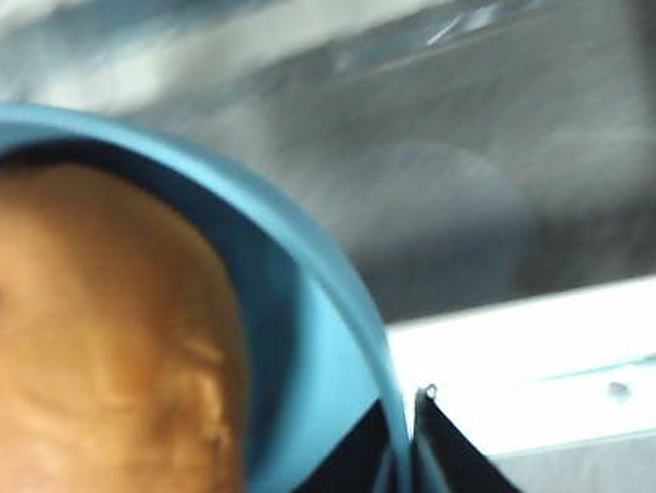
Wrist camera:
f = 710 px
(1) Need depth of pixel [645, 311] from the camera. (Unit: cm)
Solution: 21.6 cm
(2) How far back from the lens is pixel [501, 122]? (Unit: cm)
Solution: 23.8 cm
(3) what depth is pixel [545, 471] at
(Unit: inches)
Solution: 9.9 in
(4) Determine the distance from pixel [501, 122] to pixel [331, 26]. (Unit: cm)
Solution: 6.9 cm
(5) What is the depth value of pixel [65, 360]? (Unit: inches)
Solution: 4.8 in
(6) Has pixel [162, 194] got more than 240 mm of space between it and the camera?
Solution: nope
